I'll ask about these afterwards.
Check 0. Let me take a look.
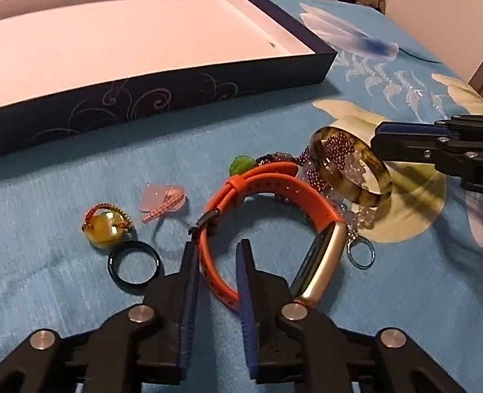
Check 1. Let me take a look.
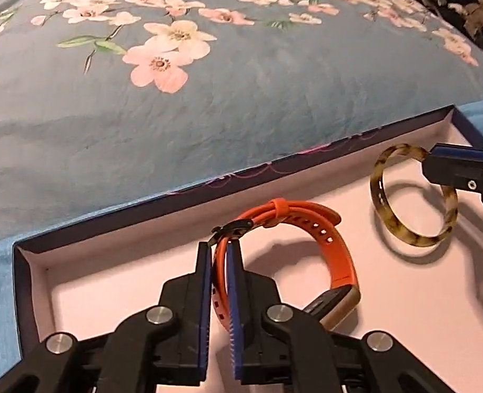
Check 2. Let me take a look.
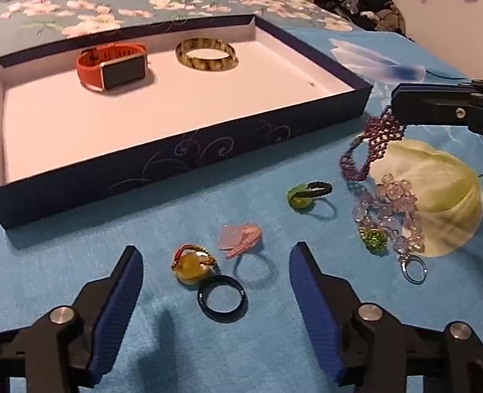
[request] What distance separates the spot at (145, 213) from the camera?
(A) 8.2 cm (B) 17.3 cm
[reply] B
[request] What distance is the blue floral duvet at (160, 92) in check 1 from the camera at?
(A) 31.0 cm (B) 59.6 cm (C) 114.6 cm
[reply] A
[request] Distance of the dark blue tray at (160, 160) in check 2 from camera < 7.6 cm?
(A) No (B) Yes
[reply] A
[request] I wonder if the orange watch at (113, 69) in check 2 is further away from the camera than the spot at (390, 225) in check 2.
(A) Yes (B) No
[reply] A
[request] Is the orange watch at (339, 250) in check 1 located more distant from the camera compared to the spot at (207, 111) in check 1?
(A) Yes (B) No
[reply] B
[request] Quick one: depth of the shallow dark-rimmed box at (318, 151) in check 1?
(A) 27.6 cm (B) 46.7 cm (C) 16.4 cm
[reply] C
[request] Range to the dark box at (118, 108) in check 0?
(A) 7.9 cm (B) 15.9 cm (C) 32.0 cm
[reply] B
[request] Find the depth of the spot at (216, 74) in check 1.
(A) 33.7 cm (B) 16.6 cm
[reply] A
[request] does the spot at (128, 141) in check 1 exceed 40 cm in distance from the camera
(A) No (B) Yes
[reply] A
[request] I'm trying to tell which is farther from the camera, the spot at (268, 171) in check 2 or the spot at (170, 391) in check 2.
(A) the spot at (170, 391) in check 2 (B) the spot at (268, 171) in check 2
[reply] B
